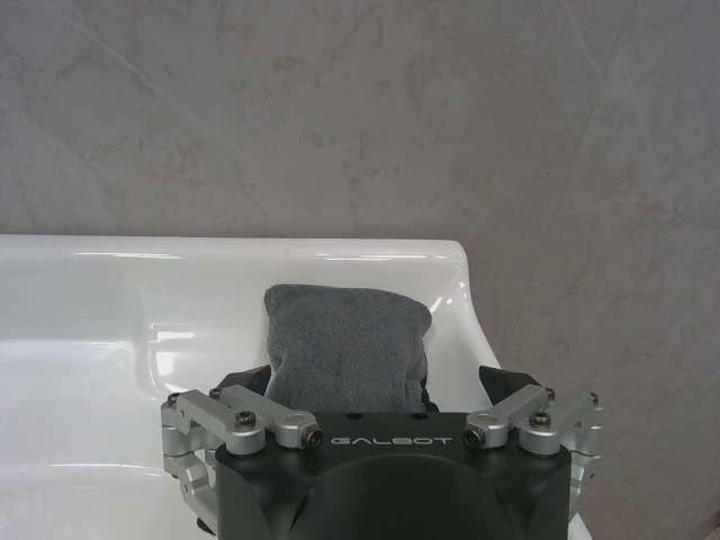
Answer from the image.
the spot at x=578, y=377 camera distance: 42.7 centimetres
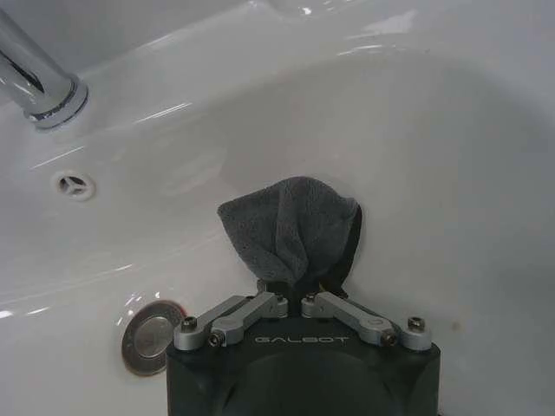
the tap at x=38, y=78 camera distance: 22.2 centimetres
